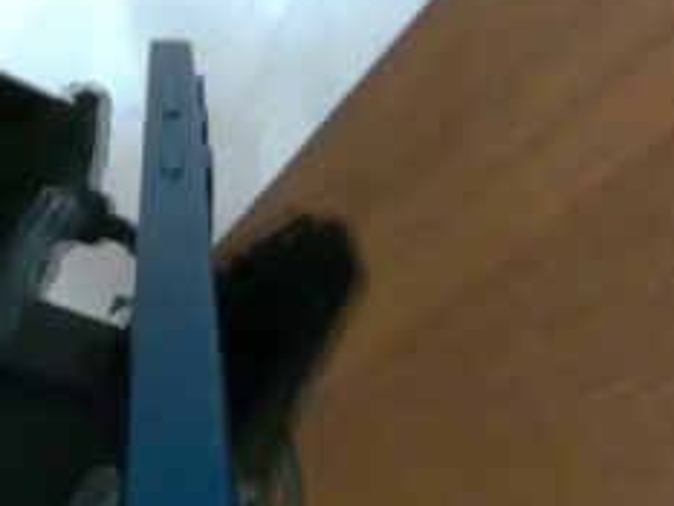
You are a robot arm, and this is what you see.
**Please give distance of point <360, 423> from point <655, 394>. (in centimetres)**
Roughly 21.0 cm.

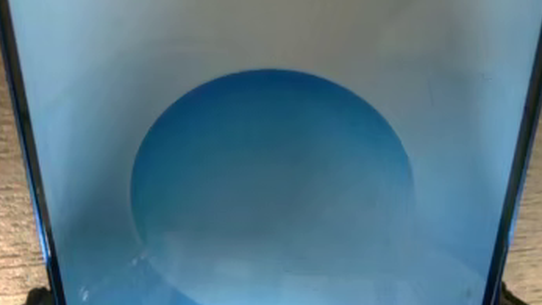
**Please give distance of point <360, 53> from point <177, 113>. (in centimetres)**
Roughly 2.7 cm.

